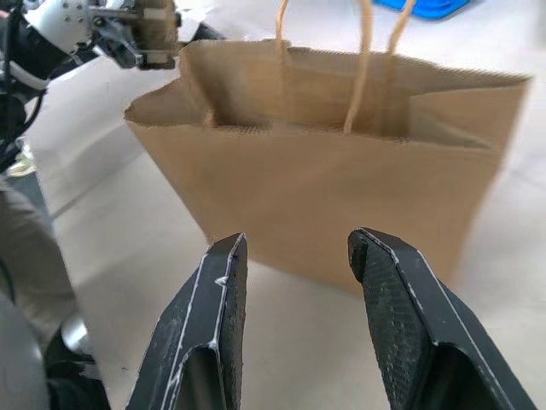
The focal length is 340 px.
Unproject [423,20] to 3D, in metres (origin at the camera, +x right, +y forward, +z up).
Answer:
(0.194, 0.417, 0.230)

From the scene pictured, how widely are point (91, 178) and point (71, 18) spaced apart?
16.9 centimetres

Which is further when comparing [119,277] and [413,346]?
[119,277]

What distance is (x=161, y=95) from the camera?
21.5 centimetres

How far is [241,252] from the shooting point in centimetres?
8.6

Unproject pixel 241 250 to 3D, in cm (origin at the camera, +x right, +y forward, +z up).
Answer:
(-0.7, 8.9, -1.2)

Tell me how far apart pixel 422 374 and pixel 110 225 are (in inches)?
13.51

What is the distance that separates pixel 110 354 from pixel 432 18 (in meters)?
0.503

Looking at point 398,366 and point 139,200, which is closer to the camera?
point 398,366

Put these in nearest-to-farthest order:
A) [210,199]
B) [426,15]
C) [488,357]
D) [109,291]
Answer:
[488,357]
[210,199]
[109,291]
[426,15]

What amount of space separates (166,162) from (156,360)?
0.513ft

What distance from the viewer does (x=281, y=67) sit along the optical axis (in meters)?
0.200

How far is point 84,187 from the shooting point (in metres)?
0.393

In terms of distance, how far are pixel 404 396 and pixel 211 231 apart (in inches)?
6.53

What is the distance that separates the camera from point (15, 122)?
33.9 centimetres

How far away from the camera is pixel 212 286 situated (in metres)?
0.068

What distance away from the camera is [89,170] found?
1.345 ft

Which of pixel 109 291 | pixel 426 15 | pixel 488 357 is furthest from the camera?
pixel 426 15

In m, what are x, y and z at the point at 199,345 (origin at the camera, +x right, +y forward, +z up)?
(-0.012, 0.057, -0.024)

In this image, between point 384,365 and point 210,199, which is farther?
point 210,199

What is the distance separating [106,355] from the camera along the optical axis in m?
0.263

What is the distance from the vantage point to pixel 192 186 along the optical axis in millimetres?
209
